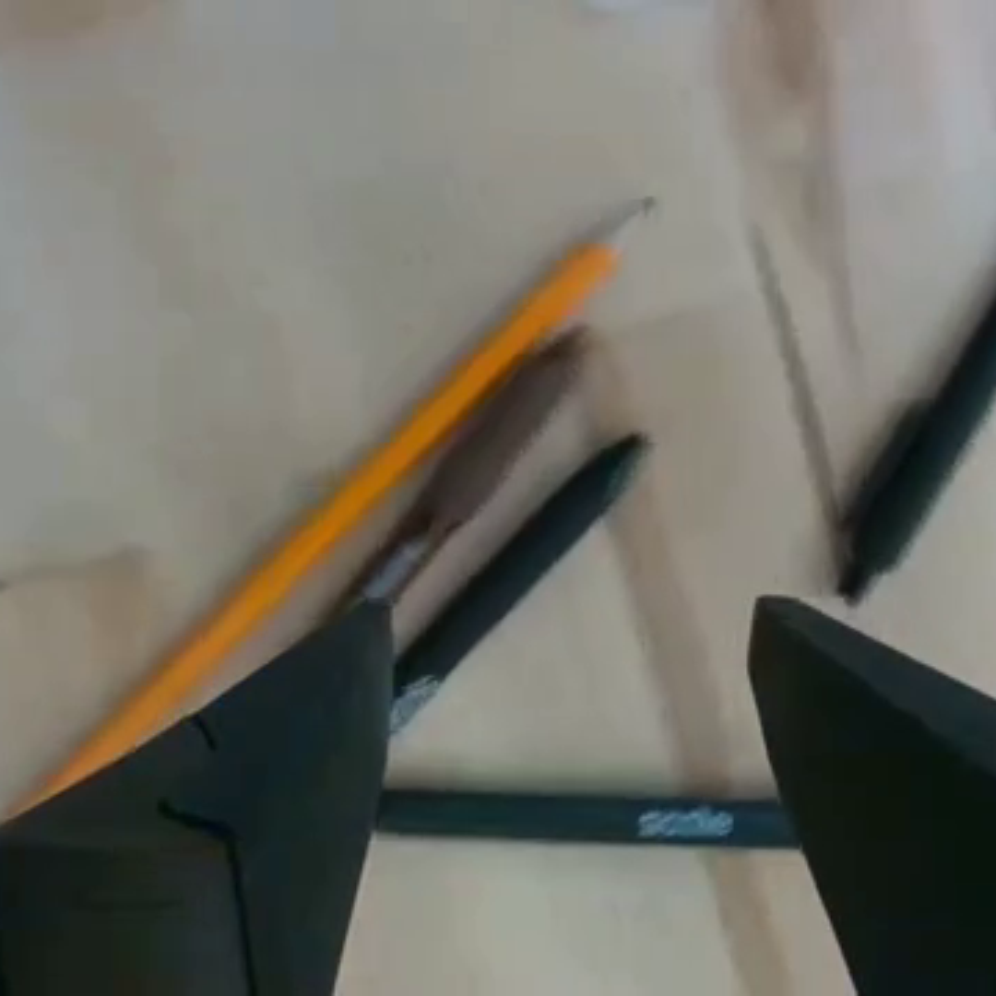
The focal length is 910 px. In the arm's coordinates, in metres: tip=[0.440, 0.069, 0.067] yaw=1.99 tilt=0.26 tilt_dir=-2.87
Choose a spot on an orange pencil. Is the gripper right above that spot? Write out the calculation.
Orange pencil: pixel (576, 278)
Where the gripper would land: (544, 553)
Error right in the image ≈ 0.005 m
Error up in the image ≈ 0.054 m
Image right, in the arm's axes = (cos(yaw), sin(yaw)) = (cos(1.99), sin(1.99)) = (-0.407, 0.913)
Image up, in the arm's axes = (-sin(yaw), cos(yaw)) = (-0.913, -0.407)
Move = error right × image right + error up × image up = 0.005 × (-0.407, 0.913) + 0.054 × (-0.913, -0.407) = (-0.051, -0.017) m
New position = tip + move = (0.440, 0.069) + (-0.051, -0.017) = (0.389, 0.052) m
Distance to move = √((-0.051)² + (-0.017)²) = 0.054 m
Lined up (within 0.02 m)? 0.054 ≥ 0.02, so no
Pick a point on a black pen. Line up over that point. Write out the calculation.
Black pen: pixel (939, 424)
Where the gripper would land: (544, 553)
Error right in the image ≈ 0.082 m
Error up in the image ≈ 0.026 m
Image right, in the arm's axes = (cos(yaw), sin(yaw)) = (cos(1.99), sin(1.99)) = (-0.407, 0.913)
Image up, in the arm's axes = (-sin(yaw), cos(yaw)) = (-0.913, -0.407)
Move = error right × image right + error up × image up = 0.082 × (-0.407, 0.913) + 0.026 × (-0.913, -0.407) = (-0.057, 0.064) m
New position = tip + move = (0.440, 0.069) + (-0.057, 0.064) = (0.383, 0.133) m
Distance to move = √((-0.057)² + 0.064²) = 0.086 m
Lined up to begin with (within 0.02 m)? 0.086 ≥ 0.02, so no
